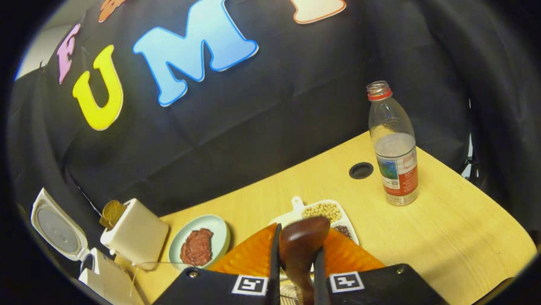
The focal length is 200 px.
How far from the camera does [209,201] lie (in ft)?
1.940

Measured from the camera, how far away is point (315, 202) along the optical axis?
353 millimetres

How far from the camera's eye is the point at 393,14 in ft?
1.071

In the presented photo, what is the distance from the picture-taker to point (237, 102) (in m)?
0.500

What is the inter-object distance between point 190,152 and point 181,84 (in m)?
0.237

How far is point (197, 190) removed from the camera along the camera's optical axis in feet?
2.070

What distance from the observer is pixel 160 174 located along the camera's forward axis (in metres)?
0.607

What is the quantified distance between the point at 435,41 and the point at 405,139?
1.685 ft

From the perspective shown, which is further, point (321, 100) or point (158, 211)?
point (158, 211)

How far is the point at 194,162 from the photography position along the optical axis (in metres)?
0.582

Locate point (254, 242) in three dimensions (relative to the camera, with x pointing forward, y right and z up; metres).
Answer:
(0.117, -0.013, -0.069)

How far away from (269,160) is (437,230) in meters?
0.473

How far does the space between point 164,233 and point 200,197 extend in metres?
0.211

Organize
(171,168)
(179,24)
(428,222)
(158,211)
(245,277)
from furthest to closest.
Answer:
1. (158,211)
2. (171,168)
3. (179,24)
4. (428,222)
5. (245,277)

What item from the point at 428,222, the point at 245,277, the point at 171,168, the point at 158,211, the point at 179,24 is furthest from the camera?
the point at 158,211

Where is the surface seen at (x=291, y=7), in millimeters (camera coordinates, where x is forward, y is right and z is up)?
(380, 43, 450)

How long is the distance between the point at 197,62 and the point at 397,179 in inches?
21.89

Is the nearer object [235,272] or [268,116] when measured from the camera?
[235,272]

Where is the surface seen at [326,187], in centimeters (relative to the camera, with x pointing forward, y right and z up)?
(37.5, 11.3, -8.3)

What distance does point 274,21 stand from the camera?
402 mm

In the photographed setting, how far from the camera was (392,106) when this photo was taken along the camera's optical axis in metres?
0.175

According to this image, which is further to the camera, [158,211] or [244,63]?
[158,211]

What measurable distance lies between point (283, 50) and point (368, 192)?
0.433 meters
